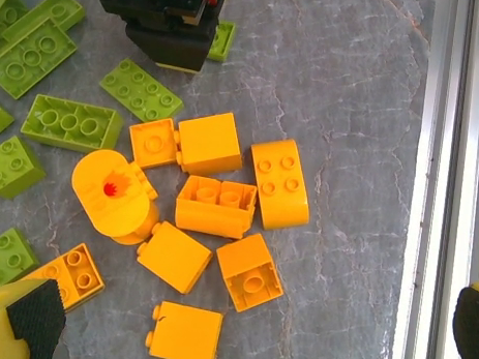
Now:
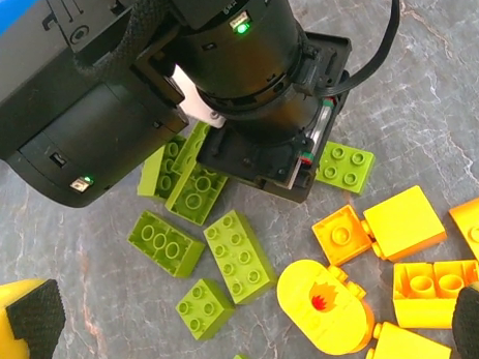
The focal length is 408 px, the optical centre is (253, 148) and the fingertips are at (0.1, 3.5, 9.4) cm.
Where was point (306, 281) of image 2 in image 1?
[105, 168]
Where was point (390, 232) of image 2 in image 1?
[195, 144]
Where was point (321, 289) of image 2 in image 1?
[116, 178]
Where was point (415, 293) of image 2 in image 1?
[197, 198]
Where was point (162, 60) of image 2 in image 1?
out of view
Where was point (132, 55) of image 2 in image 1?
out of view
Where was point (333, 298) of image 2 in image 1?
[125, 188]
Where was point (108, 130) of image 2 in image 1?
out of view
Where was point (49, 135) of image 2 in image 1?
out of view
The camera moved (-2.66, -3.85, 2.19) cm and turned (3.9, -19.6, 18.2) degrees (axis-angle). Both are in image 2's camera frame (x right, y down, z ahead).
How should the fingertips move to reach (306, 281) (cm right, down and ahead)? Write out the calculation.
In image 1: (105, 168)
Lens distortion: small
Corrected for the turn = (105, 168) rotated by (-3.9, 19.6, -18.2) degrees = (265, 216)
Disparity in y = 216 - 281 = -65 px
Pixels from centre = 216 - 148 = 68 px
Depth = (focal length × move down - pixels from centre × move ahead) / disparity = (408 × (-3.85) - 68 × 2.19) / (-65) = (-1570.8 - 148.92) / (-65) = -1719.72 / (-65) = 26.5 cm
Right of the camera = (x - centre x) × depth / focal length = (306 - 253) × 26.5 / 408 = 3.4 cm
Down from the camera = (y - centre y) × depth / focal length = (281 - 148) × 26.5 / 408 = 8.6 cm
From the fingertips = (right, down, depth) - fingertips = (3.4, 8.6, 26.5) - (0.1, 3.5, 9.4) = (3.3, 5.1, 17.1) cm
Between the fingers? no
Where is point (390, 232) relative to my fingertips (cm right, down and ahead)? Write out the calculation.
In image 1: (195, 144)
Lens distortion: small
Corrected for the turn = (195, 144) rotated by (-3.9, 19.6, -18.2) degrees = (340, 168)
Disparity in y = 168 - 232 = -64 px
Pixels from centre = 168 - 148 = 20 px
Depth = (focal length × move down - pixels from centre × move ahead) / disparity = (408 × (-3.85) - 20 × 2.19) / (-64) = (-1570.8 - 43.8) / (-64) = -1614.6 / (-64) = 25.2 cm
Right of the camera = (x - centre x) × depth / focal length = (390 - 253) × 25.2 / 408 = 8.5 cm
Down from the camera = (y - centre y) × depth / focal length = (232 - 148) × 25.2 / 408 = 5.2 cm
From the fingertips = (right, down, depth) - fingertips = (8.5, 5.2, 25.2) - (0.1, 3.5, 9.4) = (8.4, 1.7, 15.8) cm
Between the fingers? no
